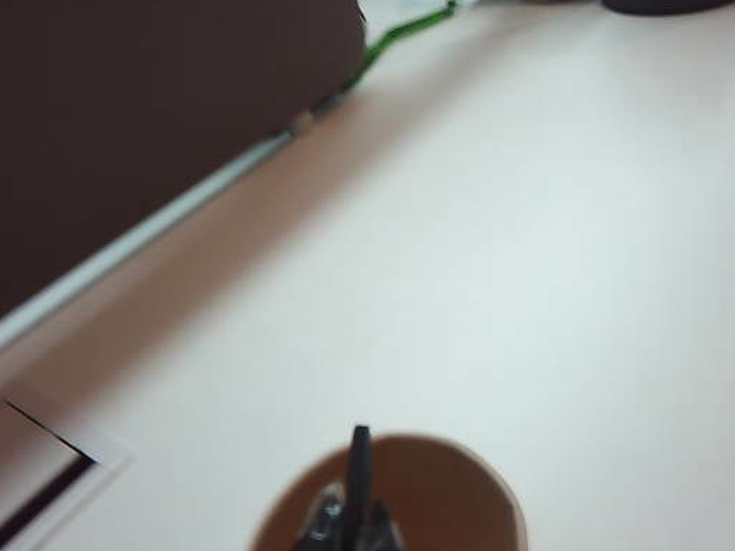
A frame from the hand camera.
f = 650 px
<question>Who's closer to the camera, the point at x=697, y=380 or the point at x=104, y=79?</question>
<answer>the point at x=697, y=380</answer>
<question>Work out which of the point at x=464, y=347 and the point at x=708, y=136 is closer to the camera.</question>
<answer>the point at x=464, y=347</answer>
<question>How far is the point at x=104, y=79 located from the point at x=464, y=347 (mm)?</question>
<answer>275 millimetres</answer>
